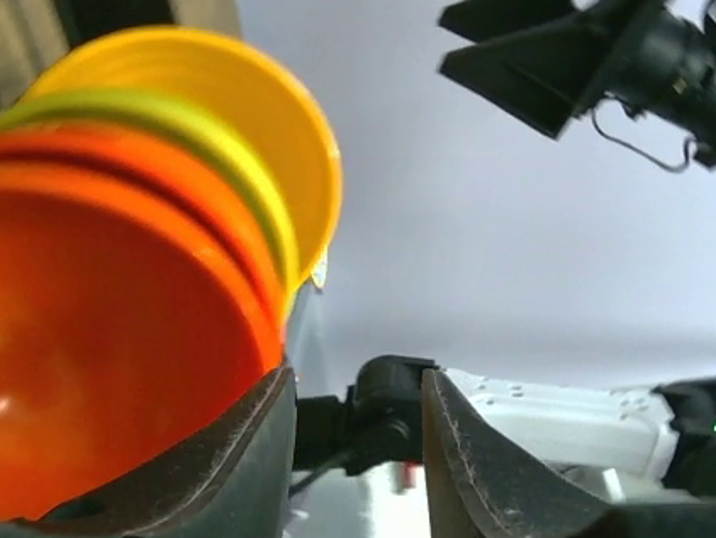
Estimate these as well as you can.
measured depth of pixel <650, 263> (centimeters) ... 79
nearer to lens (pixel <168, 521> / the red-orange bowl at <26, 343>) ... pixel <168, 521>
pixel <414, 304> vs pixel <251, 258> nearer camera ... pixel <251, 258>
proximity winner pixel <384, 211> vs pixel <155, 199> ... pixel <155, 199>
